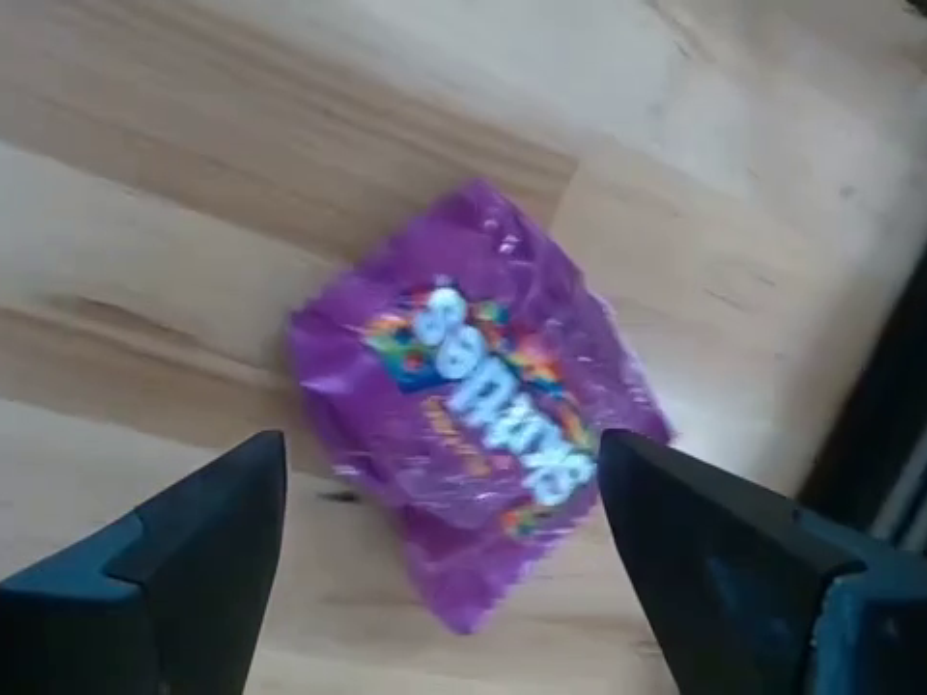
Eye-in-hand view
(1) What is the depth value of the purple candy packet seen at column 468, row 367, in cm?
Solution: It's roughly 13.0 cm from the lens.
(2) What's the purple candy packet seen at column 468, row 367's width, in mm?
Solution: Close to 67 mm.
